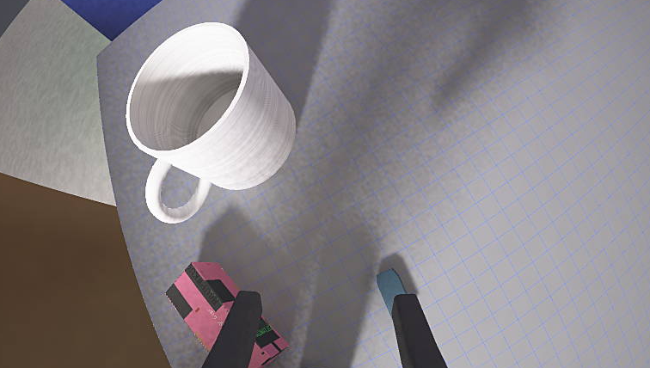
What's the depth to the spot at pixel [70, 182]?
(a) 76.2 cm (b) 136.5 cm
b
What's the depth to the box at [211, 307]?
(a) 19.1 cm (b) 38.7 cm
a
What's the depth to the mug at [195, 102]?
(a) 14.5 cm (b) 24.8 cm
b
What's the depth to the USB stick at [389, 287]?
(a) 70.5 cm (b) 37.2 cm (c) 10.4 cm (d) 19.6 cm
d
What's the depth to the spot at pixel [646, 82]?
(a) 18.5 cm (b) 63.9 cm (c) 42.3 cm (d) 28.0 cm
a
